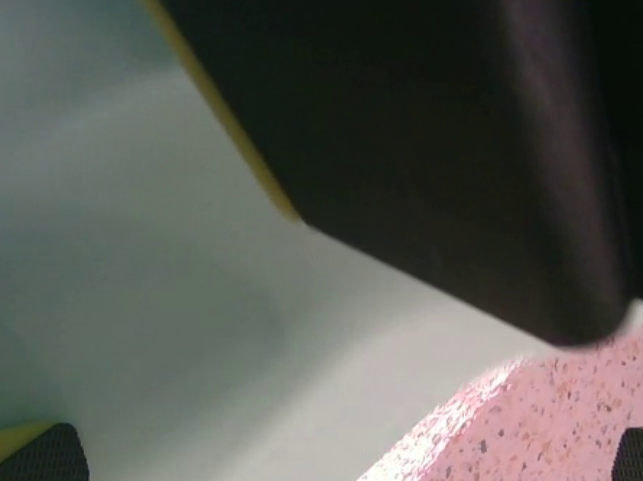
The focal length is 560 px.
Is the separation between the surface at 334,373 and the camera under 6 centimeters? nope
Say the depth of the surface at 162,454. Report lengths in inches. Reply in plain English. The distance between the lens and the surface at 162,454 is 4.1 inches.
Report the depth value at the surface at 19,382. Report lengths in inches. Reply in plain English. The surface at 19,382 has a depth from the camera of 3.6 inches.
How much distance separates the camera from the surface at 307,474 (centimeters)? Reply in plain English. The surface at 307,474 appears at a camera distance of 12.2 centimeters.
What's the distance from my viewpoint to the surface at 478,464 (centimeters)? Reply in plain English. From the lens, the surface at 478,464 is about 15.3 centimeters away.
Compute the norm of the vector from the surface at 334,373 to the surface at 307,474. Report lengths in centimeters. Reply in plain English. Taking depth into account, the surface at 334,373 and the surface at 307,474 are 2.3 centimeters apart.
